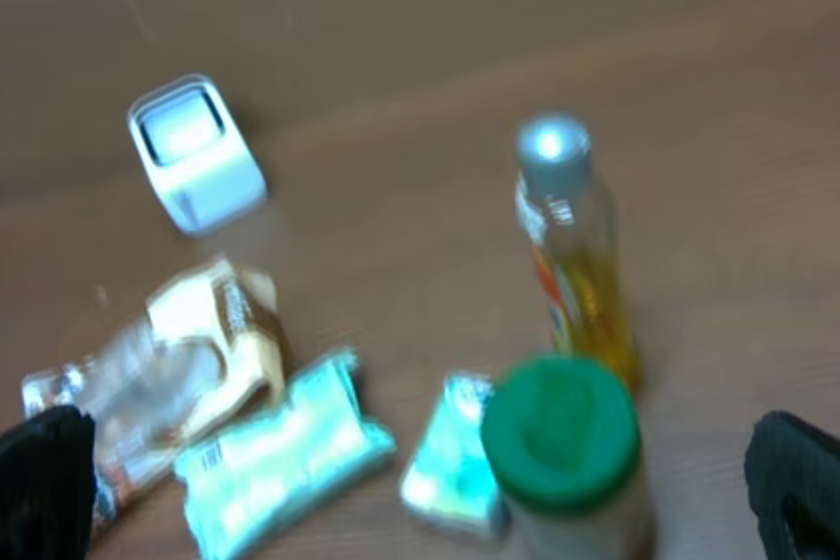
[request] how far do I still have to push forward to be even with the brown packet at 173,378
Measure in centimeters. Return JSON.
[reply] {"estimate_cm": 26.1}
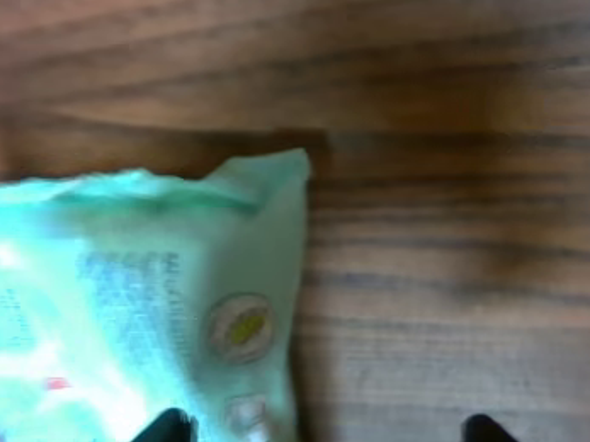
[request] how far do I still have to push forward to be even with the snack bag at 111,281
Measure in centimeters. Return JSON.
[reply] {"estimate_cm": 0.7}
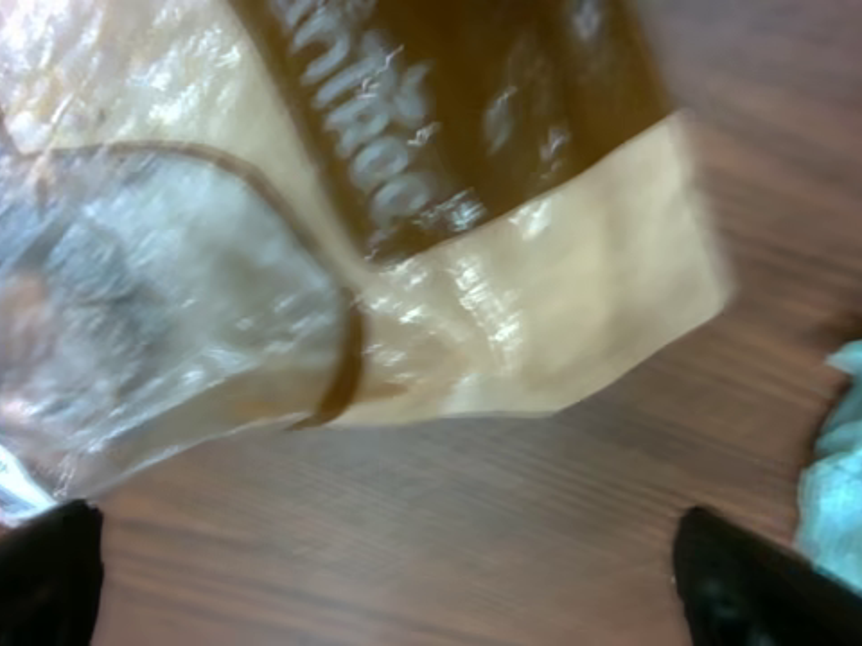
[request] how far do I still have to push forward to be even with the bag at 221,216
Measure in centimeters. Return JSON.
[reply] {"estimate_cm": 4.7}
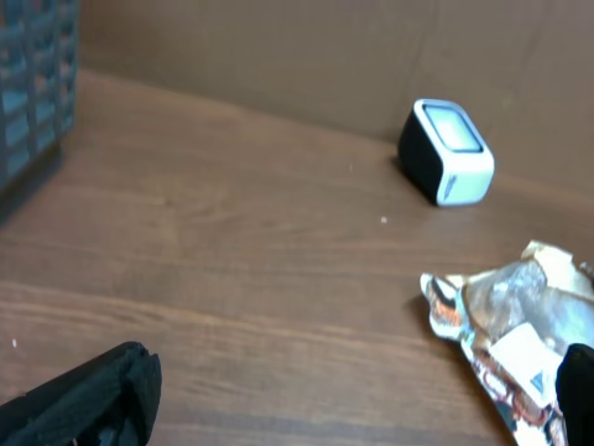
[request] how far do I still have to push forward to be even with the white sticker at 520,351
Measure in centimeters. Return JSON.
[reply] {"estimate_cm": 14.6}
